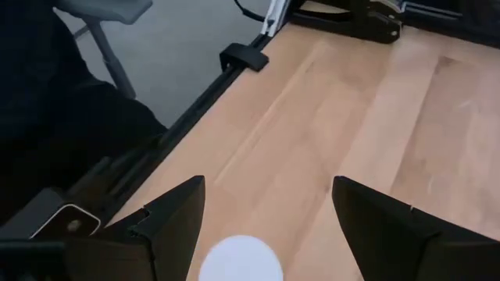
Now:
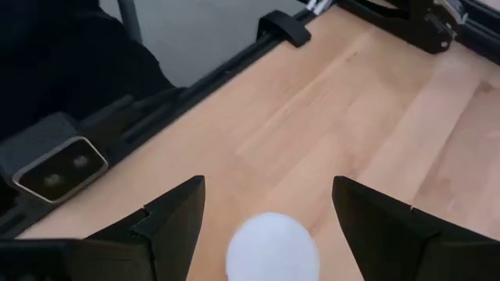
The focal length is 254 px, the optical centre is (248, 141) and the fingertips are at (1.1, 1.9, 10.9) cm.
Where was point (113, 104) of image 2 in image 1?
[94, 168]
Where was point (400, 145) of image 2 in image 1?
[370, 138]
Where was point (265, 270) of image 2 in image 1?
out of view
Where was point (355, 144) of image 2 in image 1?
[327, 147]
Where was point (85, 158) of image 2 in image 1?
[78, 221]
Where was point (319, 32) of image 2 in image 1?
[276, 52]
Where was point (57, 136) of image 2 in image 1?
[48, 210]
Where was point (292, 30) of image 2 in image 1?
[250, 57]
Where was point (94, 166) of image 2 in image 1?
[89, 226]
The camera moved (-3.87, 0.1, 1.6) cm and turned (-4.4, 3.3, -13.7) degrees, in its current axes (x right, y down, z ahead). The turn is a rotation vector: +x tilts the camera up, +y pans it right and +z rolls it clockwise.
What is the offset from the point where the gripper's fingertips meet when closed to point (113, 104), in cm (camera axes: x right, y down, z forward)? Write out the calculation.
Same point in image 1: (94, 168)
Lens distortion: small
Without the rotation = (94, 168) rotated by (4.4, -3.3, 13.7) degrees = (74, 109)
Disparity in x = 74 - 113 = -39 px
Pixels from centre = 74 - 248 = -174 px
Depth = (focal length · move right - pixels from centre · move ahead) / disparity = (254 · (-3.87) - (-174) · 1.6) / (-39) = (-982.98 - (-278.4)) / (-39) = -704.58 / (-39) = 18.1 cm
Right of the camera = (x - centre x) · depth / focal length = (113 - 248) · 18.1 / 254 = -9.6 cm
Down from the camera = (y - centre y) · depth / focal length = (104 - 141) · 18.1 / 254 = -2.6 cm
Offset = (right, down, depth) - fingertips = (-9.6, -2.6, 18.1) - (1.1, 1.9, 10.9) = (-10.7, -4.5, 7.2) cm
Between the fingers? no
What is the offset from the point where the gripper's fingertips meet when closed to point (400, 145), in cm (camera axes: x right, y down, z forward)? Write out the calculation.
Same point in image 1: (370, 138)
Lens distortion: small
Without the rotation = (370, 138) rotated by (4.4, -3.3, 13.7) degrees = (352, 146)
Disparity in x = 352 - 400 = -48 px
Pixels from centre = 352 - 248 = 104 px
Depth = (focal length · move right - pixels from centre · move ahead) / disparity = (254 · (-3.87) - 104 · 1.6) / (-48) = (-982.98 - 166.4) / (-48) = -1149.38 / (-48) = 23.9 cm
Right of the camera = (x - centre x) · depth / focal length = (400 - 248) · 23.9 / 254 = 14.3 cm
Down from the camera = (y - centre y) · depth / focal length = (145 - 141) · 23.9 / 254 = 0.4 cm
Offset = (right, down, depth) - fingertips = (14.3, 0.4, 23.9) - (1.1, 1.9, 10.9) = (13.2, -1.5, 13.0) cm
Between the fingers? no
